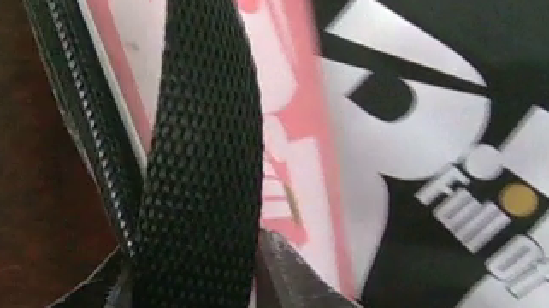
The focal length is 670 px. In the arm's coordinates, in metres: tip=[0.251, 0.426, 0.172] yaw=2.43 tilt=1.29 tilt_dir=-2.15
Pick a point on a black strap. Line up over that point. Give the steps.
Black strap: at (195, 62)
Where the gripper would land: (205, 244)
Gap right in the image ~ 0.018 m
Gap up in the image ~ 0.019 m
Image right, in the arm's axes = (cos(yaw), sin(yaw)) = (cos(2.43), sin(2.43)) = (-0.757, 0.653)
Image up, in the arm's axes = (-sin(yaw), cos(yaw)) = (-0.653, -0.757)
Move = gap right * image right + gap up * image up = 0.018 * (-0.757, 0.653) + 0.019 * (-0.653, -0.757) = (-0.026, -0.003) m
New position = tip + move = (0.251, 0.426) + (-0.026, -0.003) = (0.225, 0.423) m
Length of the move = sqrt((-0.026)**2 + (-0.003)**2) = 0.026 m
Lined up to begin with (within 0.02 m)? 0.026 >= 0.02, so no
